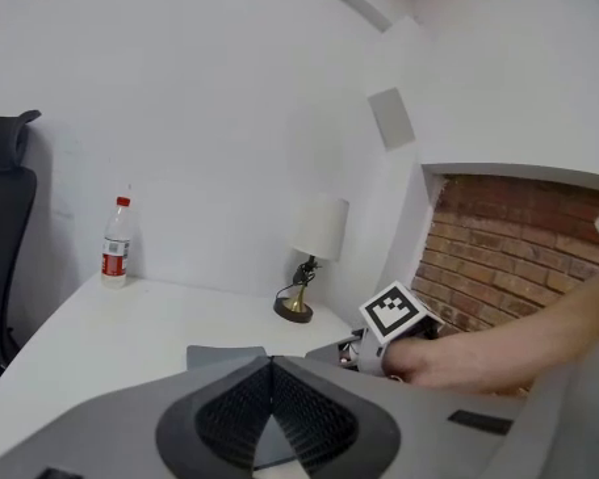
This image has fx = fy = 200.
Q1. Can you tell how far the point at (167, 166) is from the camera?
[A] 10.9 in
[B] 18.7 in
A1. [B] 18.7 in

Q2. What's the distance from my viewpoint to the point at (338, 214)?
[A] 21.9 in
[B] 13.8 in
A2. [A] 21.9 in

Q3. What's farther from the viewpoint: the point at (281, 210) or the point at (141, 288)?
[A] the point at (281, 210)
[B] the point at (141, 288)
A3. [A] the point at (281, 210)

Q4. Can you tell how far the point at (351, 187) is from the camera?
[A] 14.9 in
[B] 30.5 in
A4. [B] 30.5 in

Q5. What's the camera's distance to the point at (205, 185)?
[A] 9.8 in
[B] 21.0 in
A5. [B] 21.0 in

